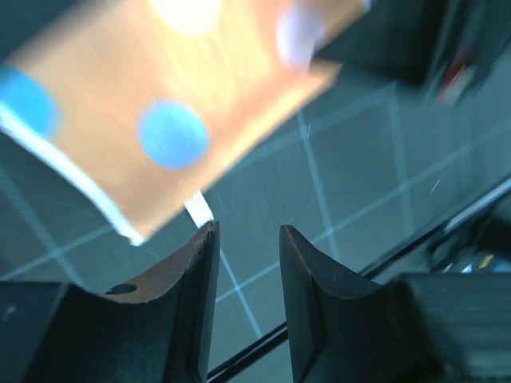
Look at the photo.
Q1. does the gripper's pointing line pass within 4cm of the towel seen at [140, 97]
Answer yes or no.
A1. No.

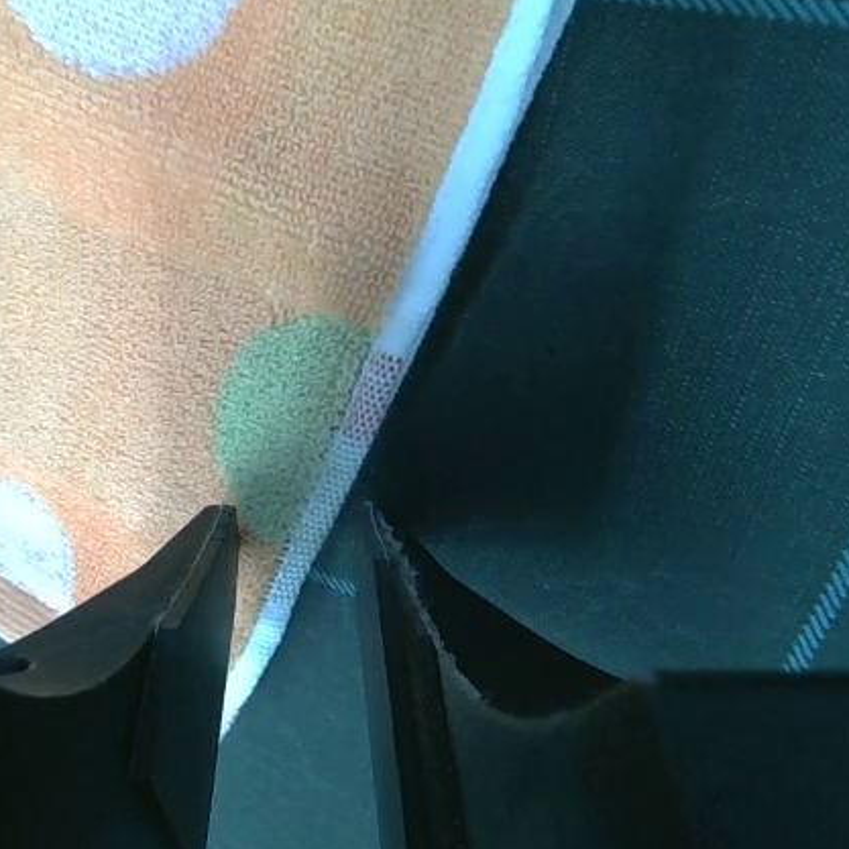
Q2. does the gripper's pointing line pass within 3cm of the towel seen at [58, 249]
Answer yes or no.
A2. No.

